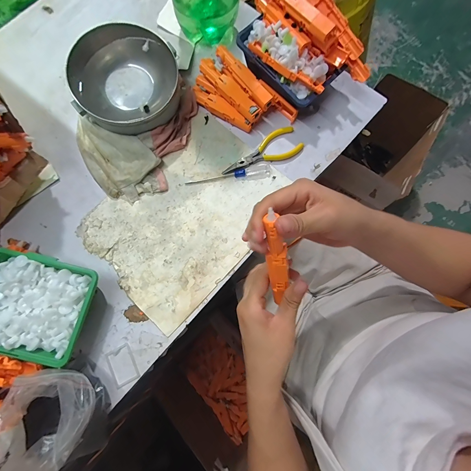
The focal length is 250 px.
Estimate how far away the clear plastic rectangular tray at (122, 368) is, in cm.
31.1
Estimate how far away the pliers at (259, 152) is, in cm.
37.3
